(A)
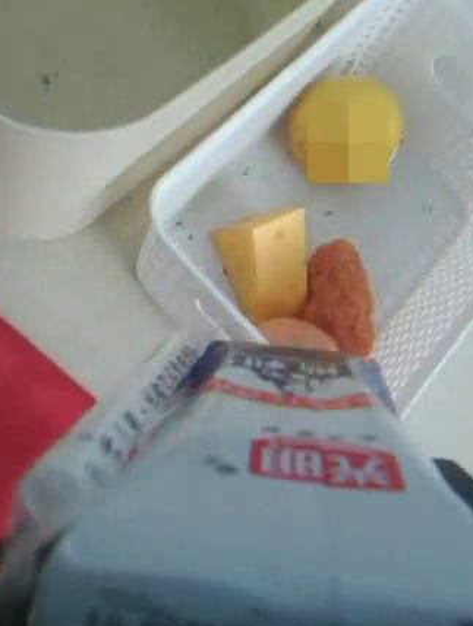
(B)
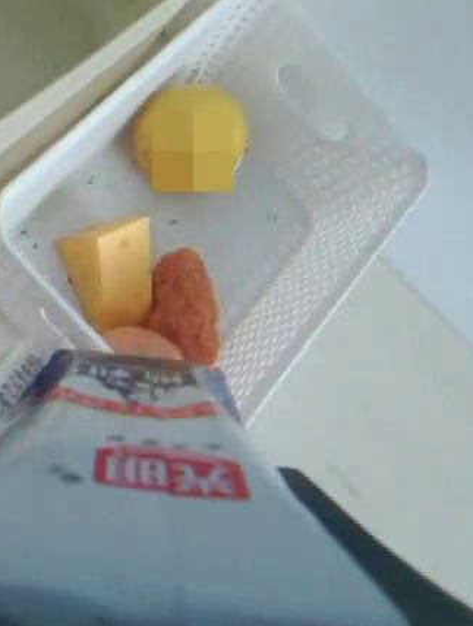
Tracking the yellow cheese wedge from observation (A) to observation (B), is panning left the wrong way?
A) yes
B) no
B) no
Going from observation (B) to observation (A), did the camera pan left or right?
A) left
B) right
A) left
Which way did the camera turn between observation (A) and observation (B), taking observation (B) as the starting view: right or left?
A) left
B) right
A) left
